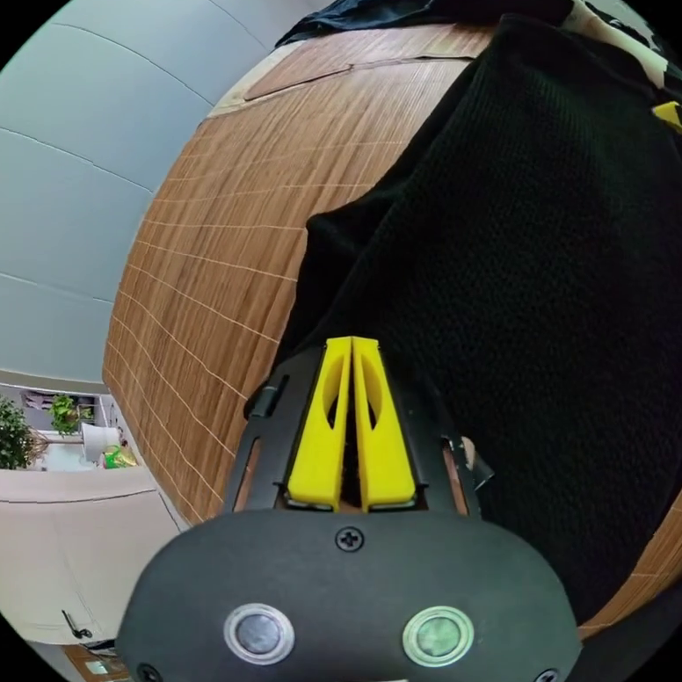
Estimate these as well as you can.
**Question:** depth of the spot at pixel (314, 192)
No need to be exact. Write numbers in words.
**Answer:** Twenty-seven centimetres

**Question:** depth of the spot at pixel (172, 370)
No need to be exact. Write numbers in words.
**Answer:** Thirty-five centimetres

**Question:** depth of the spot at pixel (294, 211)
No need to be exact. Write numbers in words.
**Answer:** Twenty-eight centimetres

